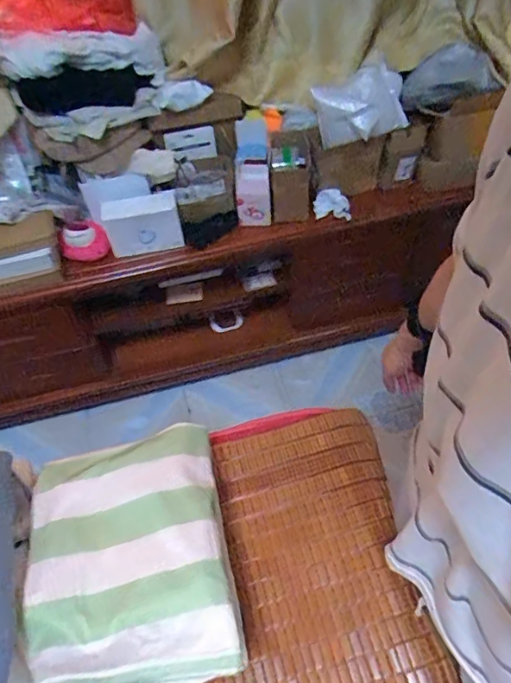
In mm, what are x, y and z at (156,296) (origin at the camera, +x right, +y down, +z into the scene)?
(-255, -117, 1283)

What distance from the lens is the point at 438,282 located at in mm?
569

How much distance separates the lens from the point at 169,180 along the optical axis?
108.0 cm

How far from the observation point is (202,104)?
3.549 feet

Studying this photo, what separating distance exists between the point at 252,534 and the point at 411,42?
108.0 centimetres

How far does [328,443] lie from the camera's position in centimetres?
85.7

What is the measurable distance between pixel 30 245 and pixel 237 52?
59.1 cm

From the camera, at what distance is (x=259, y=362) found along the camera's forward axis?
5.182 feet

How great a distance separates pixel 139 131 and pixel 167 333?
577 mm

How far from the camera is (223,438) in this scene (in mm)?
900

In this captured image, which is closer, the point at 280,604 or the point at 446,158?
the point at 280,604

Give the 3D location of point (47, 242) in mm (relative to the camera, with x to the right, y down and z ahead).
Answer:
(-439, -209, 1051)

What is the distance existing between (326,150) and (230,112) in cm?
23.7

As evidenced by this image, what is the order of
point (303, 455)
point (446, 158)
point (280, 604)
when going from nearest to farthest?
point (280, 604) < point (303, 455) < point (446, 158)

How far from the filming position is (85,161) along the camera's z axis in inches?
41.29

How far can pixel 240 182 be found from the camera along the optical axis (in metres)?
1.112

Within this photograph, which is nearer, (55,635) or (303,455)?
(55,635)

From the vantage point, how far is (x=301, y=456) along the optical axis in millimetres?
846

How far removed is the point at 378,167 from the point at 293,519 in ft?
2.572

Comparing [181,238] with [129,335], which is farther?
[129,335]

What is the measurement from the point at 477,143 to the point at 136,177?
765 millimetres

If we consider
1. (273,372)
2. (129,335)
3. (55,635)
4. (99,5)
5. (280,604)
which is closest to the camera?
(55,635)

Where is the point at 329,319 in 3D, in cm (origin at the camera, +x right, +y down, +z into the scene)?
(21.6, -6.4, 145.3)
